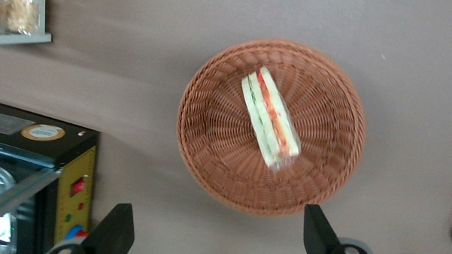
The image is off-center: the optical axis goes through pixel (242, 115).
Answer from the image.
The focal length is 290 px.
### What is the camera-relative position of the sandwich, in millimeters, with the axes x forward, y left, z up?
(407, -41, -6)

